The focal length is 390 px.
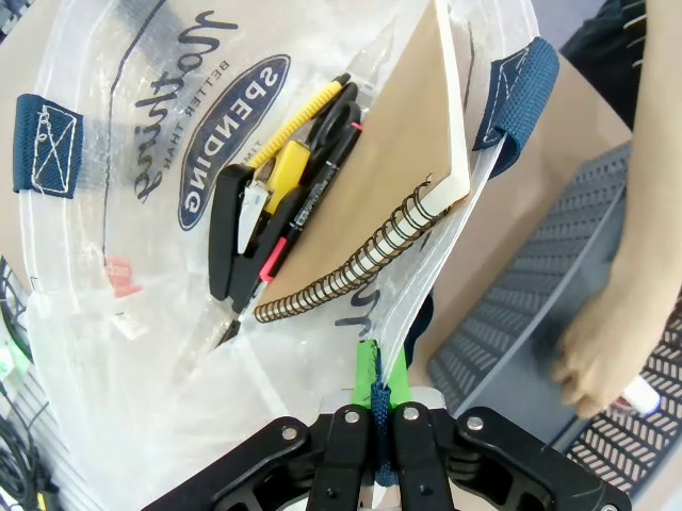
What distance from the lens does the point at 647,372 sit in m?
0.342

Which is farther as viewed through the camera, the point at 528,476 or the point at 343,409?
the point at 343,409

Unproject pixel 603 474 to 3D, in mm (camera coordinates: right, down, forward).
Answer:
(308, 248, 327)

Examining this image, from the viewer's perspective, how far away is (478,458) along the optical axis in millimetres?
84

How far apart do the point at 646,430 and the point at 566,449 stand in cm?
10.6

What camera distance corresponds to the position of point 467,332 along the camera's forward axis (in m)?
0.323

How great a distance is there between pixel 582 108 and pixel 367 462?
42.9 centimetres

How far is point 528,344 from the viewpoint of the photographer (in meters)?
0.361

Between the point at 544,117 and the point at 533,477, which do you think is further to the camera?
the point at 544,117

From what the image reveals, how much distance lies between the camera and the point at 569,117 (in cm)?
34.6

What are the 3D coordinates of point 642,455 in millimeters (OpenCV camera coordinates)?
(328, 210, 288)

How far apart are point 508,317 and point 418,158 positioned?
183 mm

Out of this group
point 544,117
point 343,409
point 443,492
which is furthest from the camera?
point 544,117

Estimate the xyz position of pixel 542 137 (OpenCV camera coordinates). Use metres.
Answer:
(0.209, -0.131, 0.347)

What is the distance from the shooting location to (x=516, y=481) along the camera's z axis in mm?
74

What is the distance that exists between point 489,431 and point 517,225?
31.1 cm

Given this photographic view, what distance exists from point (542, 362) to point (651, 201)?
0.220 m

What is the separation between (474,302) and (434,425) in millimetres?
280

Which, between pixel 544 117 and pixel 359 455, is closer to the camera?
pixel 359 455

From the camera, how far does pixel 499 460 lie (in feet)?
0.257

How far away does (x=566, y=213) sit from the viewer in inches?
11.94

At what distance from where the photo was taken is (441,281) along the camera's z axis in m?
0.353

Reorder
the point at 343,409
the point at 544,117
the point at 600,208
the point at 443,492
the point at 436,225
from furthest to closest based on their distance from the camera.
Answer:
1. the point at 544,117
2. the point at 600,208
3. the point at 436,225
4. the point at 343,409
5. the point at 443,492
